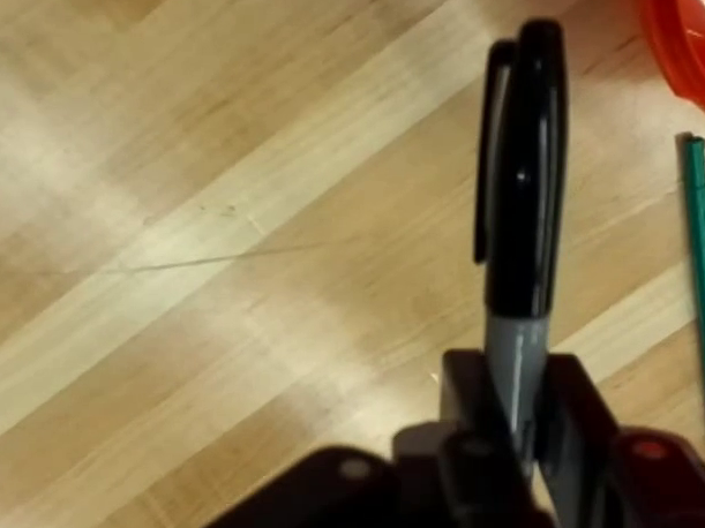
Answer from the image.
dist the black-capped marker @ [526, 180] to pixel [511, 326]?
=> It comes to 27mm.
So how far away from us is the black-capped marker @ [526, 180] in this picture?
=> Around 147mm.
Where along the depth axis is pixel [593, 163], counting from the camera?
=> About 306mm.
